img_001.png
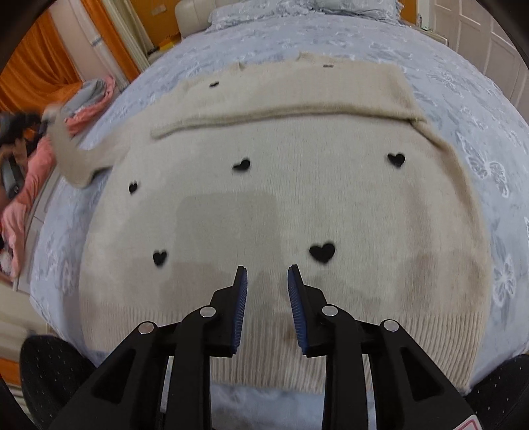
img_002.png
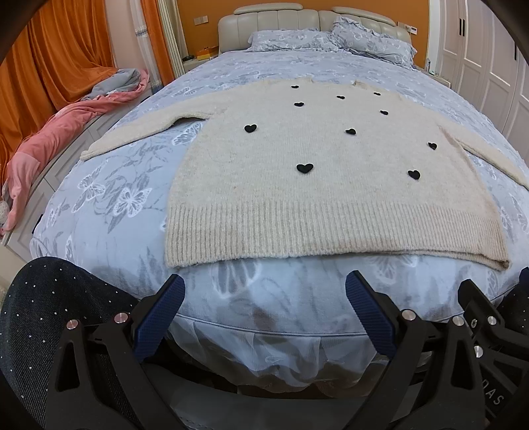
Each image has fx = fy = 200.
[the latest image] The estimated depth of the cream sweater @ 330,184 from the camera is 21.5 centimeters.
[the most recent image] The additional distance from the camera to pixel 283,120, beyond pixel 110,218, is 8.4 centimeters.
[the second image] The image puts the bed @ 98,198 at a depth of 26.4 centimeters.
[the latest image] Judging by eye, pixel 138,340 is 5.5 centimeters from the camera.
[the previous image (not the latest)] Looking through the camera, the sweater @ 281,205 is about 18.0 centimeters away.
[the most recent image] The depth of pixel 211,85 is 55.9 centimeters.
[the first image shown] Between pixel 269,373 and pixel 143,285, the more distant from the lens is pixel 143,285.
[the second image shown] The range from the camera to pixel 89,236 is 21.6 centimeters.
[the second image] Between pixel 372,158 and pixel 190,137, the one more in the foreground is pixel 372,158.
